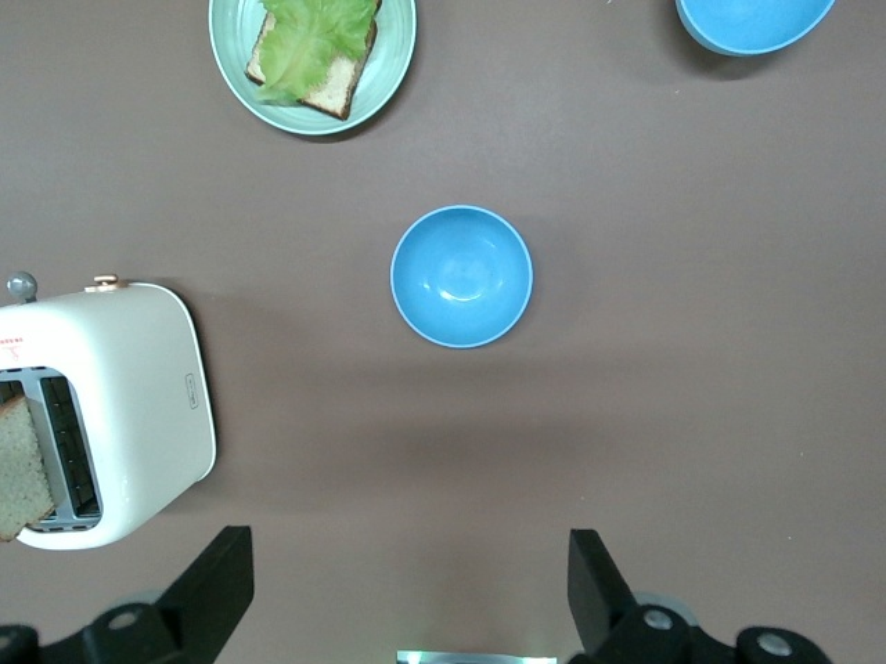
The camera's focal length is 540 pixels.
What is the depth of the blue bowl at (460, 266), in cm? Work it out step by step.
Actual span ≈ 13.6 cm
Edges: (461, 205), (461, 347)
Apparent span = 347 − 205 = 142 px
Depth = focal length × actual span ÷ apparent span = 540 × 13.6 ÷ 142 = 51.7 cm
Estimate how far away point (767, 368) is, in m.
0.550
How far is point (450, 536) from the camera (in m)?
0.619
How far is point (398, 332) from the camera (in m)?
0.575
